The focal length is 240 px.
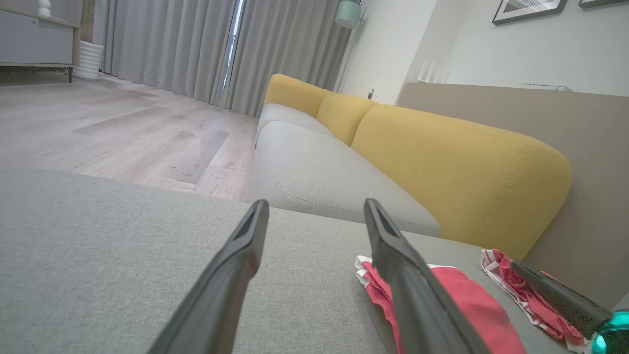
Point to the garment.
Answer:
[457,295]

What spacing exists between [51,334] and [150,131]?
70.25 inches

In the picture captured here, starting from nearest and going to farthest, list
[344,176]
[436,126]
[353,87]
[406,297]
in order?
1. [406,297]
2. [344,176]
3. [436,126]
4. [353,87]

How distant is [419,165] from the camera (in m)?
0.984

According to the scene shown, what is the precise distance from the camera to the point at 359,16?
276.7cm

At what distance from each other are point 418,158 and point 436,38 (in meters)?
1.269

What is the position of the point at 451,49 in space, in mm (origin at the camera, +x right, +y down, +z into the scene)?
(1026, -1027, 1751)

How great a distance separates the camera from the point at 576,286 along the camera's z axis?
66.6cm

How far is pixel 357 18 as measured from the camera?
2764 mm

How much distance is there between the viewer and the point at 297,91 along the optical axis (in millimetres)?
2659

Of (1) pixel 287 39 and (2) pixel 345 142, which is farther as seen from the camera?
(1) pixel 287 39

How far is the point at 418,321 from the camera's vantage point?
0.202 ft

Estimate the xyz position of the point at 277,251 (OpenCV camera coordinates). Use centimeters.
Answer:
(-4.4, 7.8, 29.5)

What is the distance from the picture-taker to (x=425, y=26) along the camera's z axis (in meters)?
1.679

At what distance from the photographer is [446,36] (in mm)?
1707

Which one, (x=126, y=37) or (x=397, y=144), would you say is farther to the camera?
(x=126, y=37)

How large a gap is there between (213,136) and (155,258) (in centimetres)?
191.0

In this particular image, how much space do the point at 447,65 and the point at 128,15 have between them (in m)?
3.495
